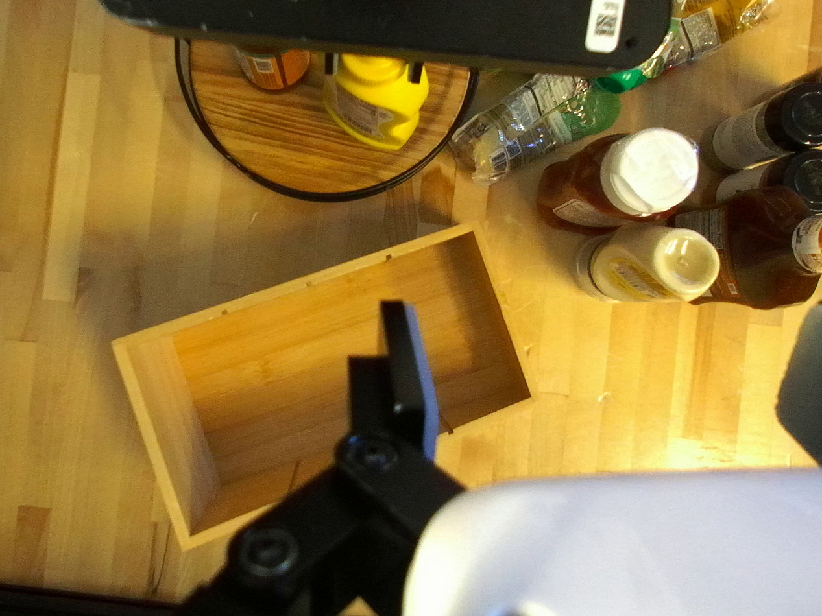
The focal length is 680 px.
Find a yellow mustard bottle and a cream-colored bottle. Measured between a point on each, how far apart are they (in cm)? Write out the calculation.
Yellow mustard bottle: pixel (371, 96), depth ≈ 41.1 cm
Cream-colored bottle: pixel (652, 262), depth ≈ 43.6 cm
Offset in the image plane ≈ 20.7 cm
Depth offset = 43.6 - 41.1 = 2.5 cm
Straight-line distance = √(offset in the image plane² + depth offset²) = √(20.7² + 2.5²) = 20.9 cm
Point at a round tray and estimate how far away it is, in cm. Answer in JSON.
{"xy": [272, 130], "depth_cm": 55.2}
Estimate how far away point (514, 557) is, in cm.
7.2
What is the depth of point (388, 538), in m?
0.099
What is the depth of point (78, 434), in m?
0.576
